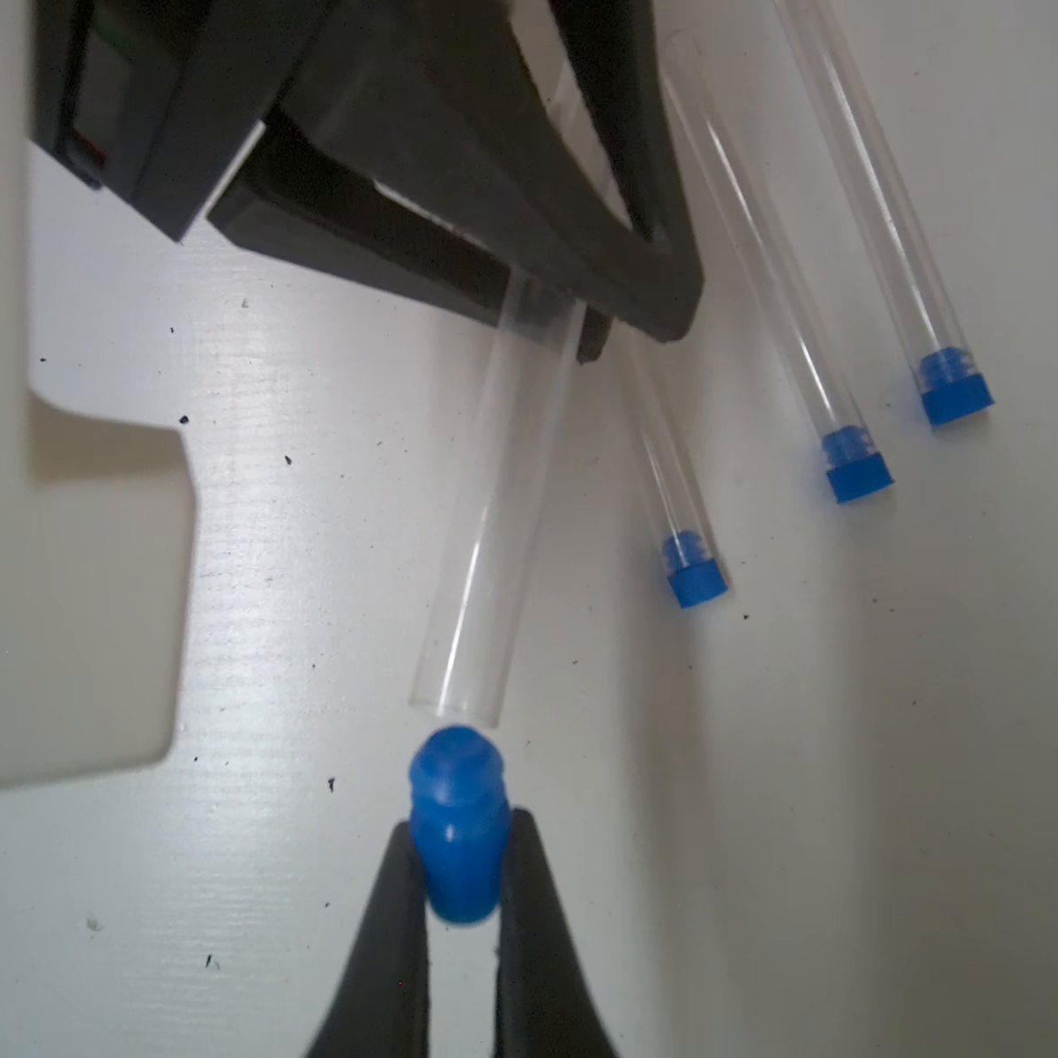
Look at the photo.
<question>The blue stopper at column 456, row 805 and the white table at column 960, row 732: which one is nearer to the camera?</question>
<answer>The blue stopper.</answer>
